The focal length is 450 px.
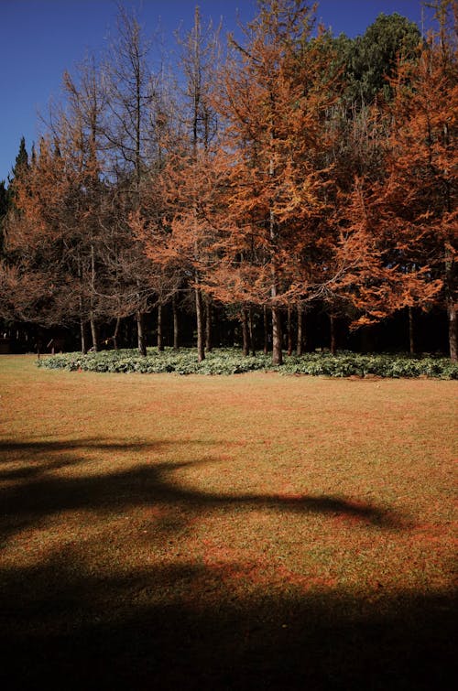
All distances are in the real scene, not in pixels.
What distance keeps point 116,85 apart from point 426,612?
21010 millimetres

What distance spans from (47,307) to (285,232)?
55.7 ft

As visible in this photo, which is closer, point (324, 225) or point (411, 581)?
point (411, 581)

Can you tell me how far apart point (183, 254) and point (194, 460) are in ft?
34.6

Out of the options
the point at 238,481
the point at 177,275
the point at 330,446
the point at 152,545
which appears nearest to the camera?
the point at 152,545

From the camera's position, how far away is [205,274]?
1653 centimetres

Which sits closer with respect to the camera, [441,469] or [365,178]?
[441,469]

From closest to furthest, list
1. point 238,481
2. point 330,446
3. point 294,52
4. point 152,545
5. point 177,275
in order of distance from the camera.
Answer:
point 152,545 → point 238,481 → point 330,446 → point 294,52 → point 177,275

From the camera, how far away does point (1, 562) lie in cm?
305

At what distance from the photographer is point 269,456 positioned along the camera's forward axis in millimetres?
5316

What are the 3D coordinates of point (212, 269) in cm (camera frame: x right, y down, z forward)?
(-57, -269, 1578)

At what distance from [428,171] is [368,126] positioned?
5.52 meters

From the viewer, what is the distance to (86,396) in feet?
31.9

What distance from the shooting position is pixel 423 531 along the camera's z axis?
3.47m

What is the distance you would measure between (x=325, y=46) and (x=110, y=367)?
17.8 metres

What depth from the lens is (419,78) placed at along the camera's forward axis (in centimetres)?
1528

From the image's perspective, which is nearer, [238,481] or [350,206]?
[238,481]

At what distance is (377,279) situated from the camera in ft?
47.5

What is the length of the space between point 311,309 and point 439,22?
11529 millimetres

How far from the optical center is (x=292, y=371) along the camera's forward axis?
43.5ft

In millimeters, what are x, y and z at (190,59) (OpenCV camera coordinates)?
(-1407, -10611, 16500)

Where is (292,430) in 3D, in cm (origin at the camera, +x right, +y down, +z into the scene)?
(94, 125, 656)

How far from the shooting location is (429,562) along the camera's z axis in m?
3.00
